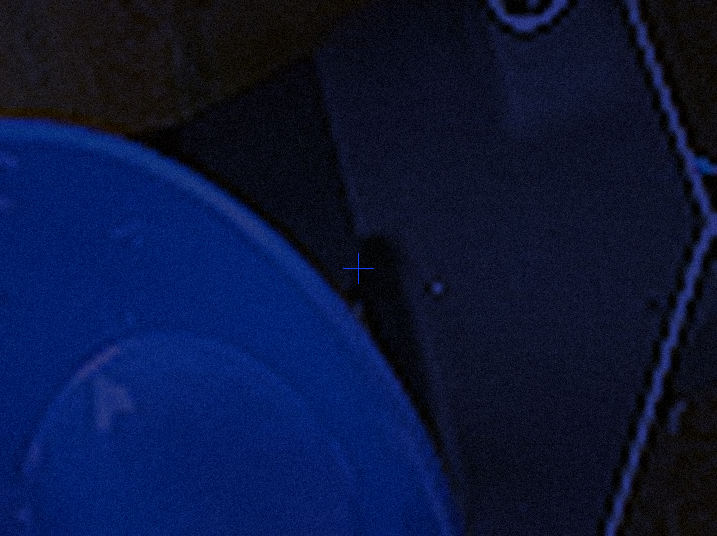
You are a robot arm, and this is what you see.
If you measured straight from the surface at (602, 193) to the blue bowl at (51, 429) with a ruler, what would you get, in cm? 38.1
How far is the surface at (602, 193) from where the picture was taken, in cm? 46.8
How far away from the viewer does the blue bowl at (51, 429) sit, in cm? 18.4
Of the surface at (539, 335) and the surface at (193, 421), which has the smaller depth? surface at (193, 421)
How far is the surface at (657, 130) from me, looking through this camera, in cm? 45.9
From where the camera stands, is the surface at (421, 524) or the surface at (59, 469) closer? surface at (421, 524)
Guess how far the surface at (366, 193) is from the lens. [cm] 54.2
